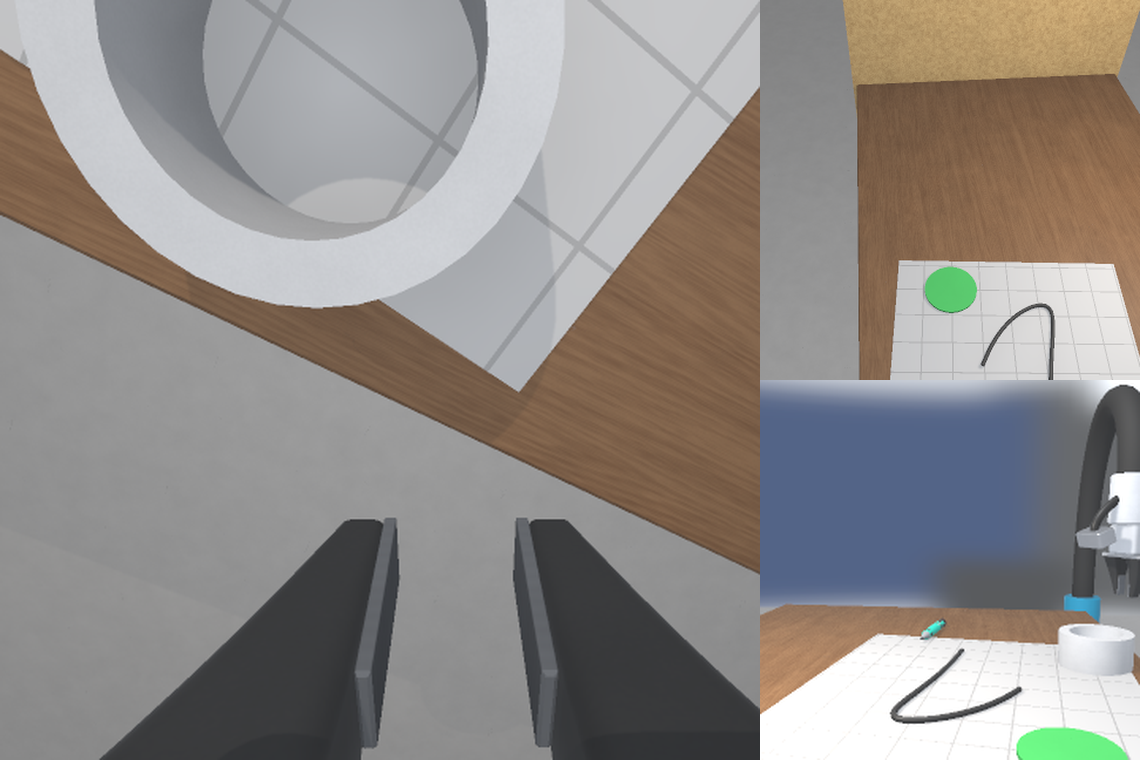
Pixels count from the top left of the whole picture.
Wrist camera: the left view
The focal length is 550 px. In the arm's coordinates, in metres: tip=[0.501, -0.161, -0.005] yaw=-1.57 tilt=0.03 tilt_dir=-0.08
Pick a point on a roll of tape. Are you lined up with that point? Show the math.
Roll of tape: pixel (206, 201)
Going straight down, the gripper lands at: (455, 371)
Gap right in the picture ≈ -0.055 m
Gap up in the picture ≈ 0.056 m
Picture right, in the arm's axes = (cos(yaw), sin(yaw)) = (cos(-1.57), sin(-1.57)) = (0.001, -1.000)
Picture up, in the arm's axes = (-sin(yaw), cos(yaw)) = (1.000, 0.001)
Move = gap right × picture right + gap up × picture up = -0.055 × (0.001, -1.000) + 0.056 × (1.000, 0.001) = (0.056, 0.055) m
Target = tip + move = (0.501, -0.161) + (0.056, 0.055) = (0.557, -0.106) m
Distance to move = √(0.056² + 0.055²) = 0.078 m
Lined up (within 0.02 m)? 0.078 ≥ 0.02, so no
